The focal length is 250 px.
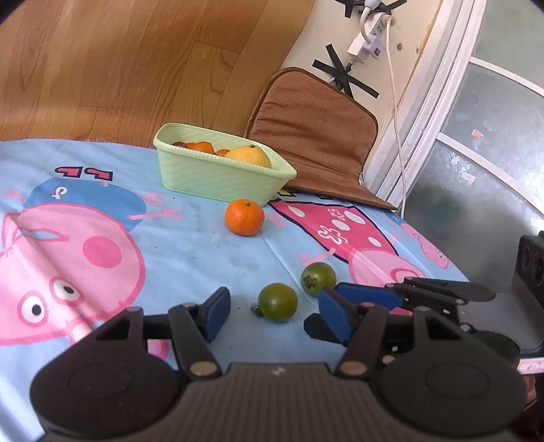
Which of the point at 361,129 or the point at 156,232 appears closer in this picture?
the point at 156,232

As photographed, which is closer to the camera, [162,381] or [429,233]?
[162,381]

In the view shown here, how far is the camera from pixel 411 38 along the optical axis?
50.9 cm

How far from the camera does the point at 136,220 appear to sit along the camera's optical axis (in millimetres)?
200

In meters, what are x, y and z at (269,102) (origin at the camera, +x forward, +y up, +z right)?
(0.470, 0.268, -0.017)

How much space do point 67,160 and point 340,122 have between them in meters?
0.572

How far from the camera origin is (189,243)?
205 mm

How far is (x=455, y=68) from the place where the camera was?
0.479 m

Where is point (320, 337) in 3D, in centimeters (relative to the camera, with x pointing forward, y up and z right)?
(16.9, -7.3, 3.0)

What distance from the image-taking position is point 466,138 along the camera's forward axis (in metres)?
0.499

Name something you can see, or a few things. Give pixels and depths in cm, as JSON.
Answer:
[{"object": "green tomato", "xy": [278, 302], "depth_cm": 16.0}, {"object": "white power strip", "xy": [372, 34], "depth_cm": 41.4}]

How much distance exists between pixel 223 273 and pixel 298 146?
0.444 m

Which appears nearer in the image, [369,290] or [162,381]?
[162,381]

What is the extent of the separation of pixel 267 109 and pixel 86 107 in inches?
14.15

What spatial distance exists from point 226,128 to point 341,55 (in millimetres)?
322

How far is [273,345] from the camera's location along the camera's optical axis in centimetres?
15.3

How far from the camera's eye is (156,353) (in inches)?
4.51

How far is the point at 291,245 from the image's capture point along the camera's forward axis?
0.871ft
